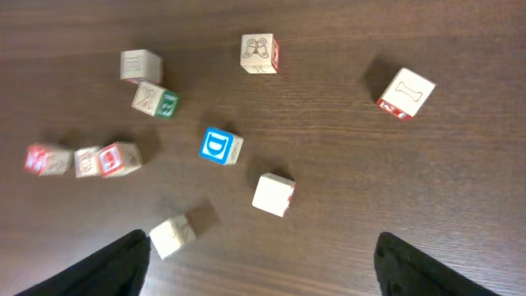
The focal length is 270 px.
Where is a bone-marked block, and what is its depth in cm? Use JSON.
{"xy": [409, 89], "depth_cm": 21.9}
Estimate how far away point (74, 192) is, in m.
0.343
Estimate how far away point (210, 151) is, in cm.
26.3
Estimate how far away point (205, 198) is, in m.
0.296
